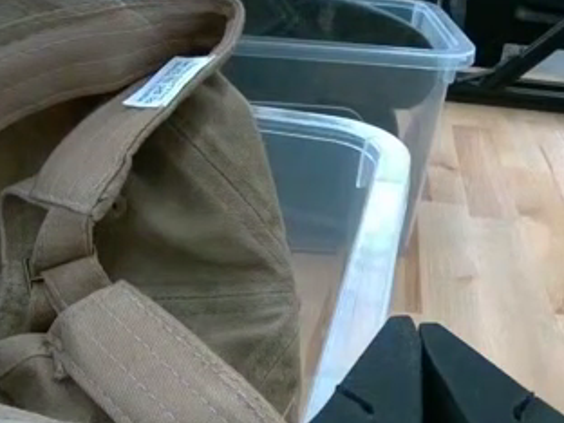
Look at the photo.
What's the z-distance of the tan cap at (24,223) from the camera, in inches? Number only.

8.1

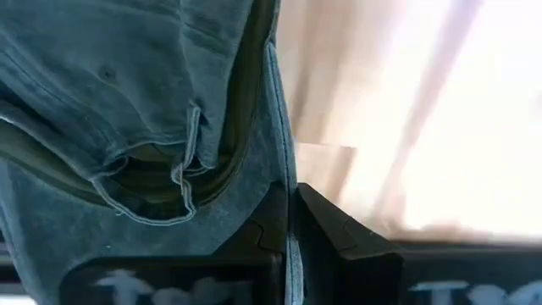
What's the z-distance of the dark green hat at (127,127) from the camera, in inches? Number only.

6.7

